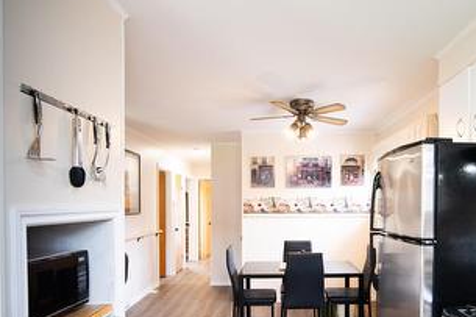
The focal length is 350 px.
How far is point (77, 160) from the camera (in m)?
1.435
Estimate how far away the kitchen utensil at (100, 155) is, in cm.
163.2
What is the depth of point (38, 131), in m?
1.188
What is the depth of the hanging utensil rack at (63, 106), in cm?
131.5
